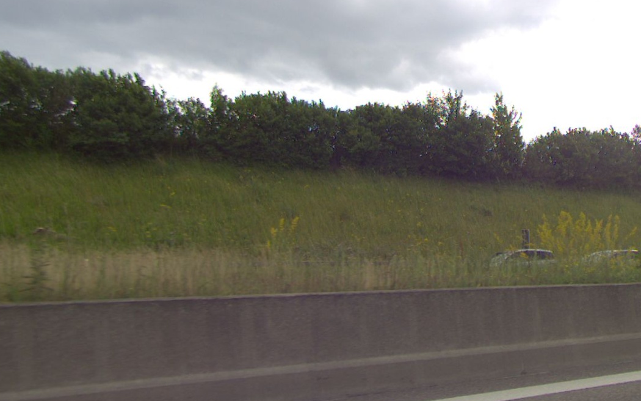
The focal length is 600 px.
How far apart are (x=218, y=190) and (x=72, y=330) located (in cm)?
3317

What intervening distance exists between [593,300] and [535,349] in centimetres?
108

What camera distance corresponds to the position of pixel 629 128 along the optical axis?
59.2m

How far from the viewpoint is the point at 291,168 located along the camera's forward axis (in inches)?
1686

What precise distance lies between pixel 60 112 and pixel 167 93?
258 inches

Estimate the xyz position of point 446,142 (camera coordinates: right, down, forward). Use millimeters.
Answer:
(10002, -4460, 46938)

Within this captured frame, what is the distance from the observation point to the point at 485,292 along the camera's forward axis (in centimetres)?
630

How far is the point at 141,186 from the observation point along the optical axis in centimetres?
3631

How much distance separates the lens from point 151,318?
5.10m

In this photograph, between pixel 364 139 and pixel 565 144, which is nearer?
pixel 364 139

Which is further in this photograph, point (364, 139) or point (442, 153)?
point (442, 153)

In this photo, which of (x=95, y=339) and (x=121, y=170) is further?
(x=121, y=170)

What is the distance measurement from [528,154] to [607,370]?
47257mm

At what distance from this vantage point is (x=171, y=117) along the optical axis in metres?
41.4

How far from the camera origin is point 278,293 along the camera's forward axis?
5.62 meters

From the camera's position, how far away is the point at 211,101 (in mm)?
42386

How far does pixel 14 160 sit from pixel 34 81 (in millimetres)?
4483

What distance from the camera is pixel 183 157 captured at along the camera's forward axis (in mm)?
40914

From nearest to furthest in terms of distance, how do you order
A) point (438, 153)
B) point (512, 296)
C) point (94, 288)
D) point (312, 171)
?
1. point (94, 288)
2. point (512, 296)
3. point (312, 171)
4. point (438, 153)

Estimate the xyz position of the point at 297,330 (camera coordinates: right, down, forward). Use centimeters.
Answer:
(-19, 112, 546)

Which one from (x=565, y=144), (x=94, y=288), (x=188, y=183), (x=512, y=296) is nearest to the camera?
(x=94, y=288)

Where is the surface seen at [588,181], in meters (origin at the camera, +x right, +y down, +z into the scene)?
(25.19, -1.85, 53.52)

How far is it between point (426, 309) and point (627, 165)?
57.1 m
